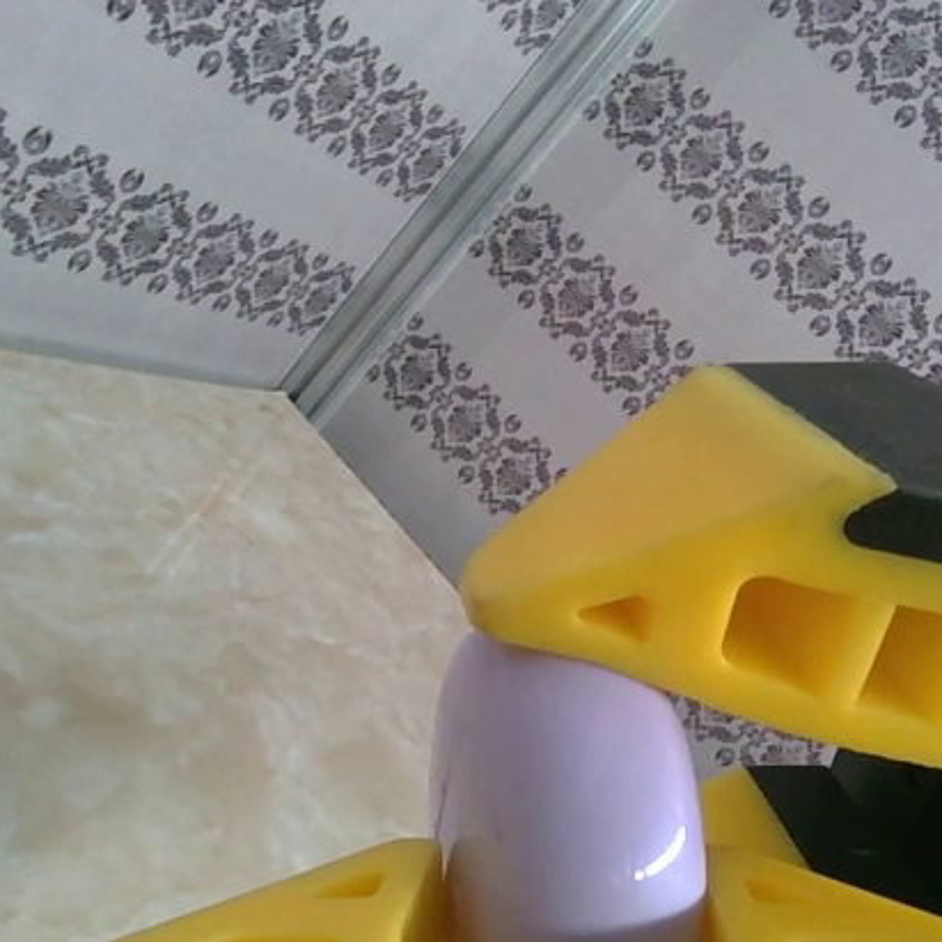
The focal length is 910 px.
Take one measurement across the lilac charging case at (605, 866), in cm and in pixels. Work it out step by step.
Actual size ~ 2.4 cm
Endpoints: (443, 866), (704, 866)
Size in pixels = 704 - 443 = 261 px
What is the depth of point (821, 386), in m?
0.098
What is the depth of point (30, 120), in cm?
42.4
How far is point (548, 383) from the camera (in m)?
0.701
